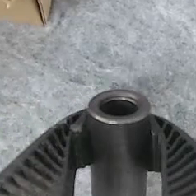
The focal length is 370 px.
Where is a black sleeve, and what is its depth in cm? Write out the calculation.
Location: (117, 153)
Endpoints: (91, 152), (151, 149)
Apparent size = sqrt((151 - 91)^2 + (152 - 149)^2) = 60 px
True size ≈ 2.0 cm
Distance = focal length * true size / apparent size = 370 * 2.0 / 60 = 12.3 cm
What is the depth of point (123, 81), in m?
0.16
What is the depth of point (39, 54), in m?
0.16
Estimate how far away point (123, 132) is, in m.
0.11
